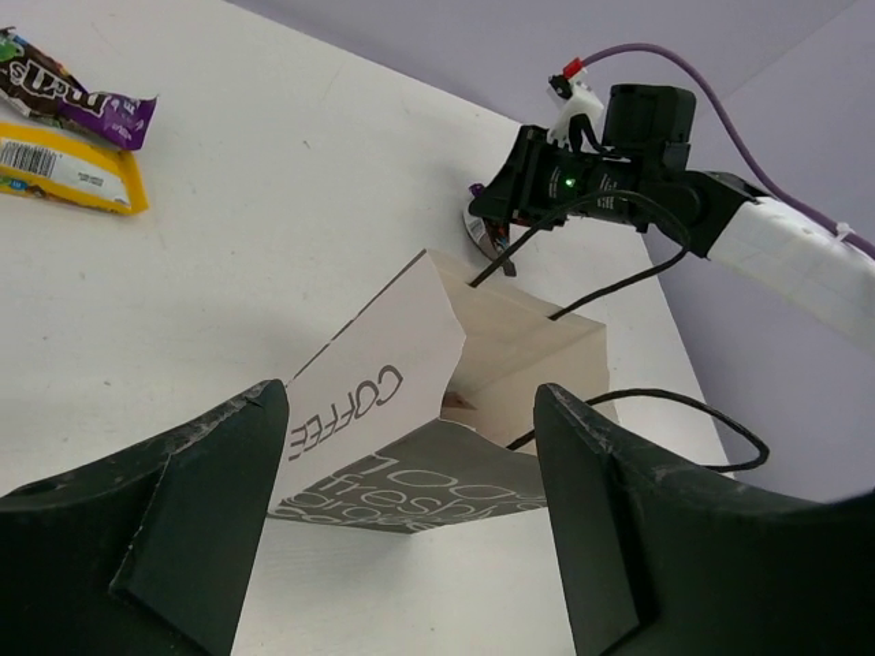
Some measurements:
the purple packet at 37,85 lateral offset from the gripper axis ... left by 0.286 m
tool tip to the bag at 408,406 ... 0.096 m
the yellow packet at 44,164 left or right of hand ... left
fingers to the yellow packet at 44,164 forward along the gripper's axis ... 0.234 m
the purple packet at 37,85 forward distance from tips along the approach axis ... 0.307 m
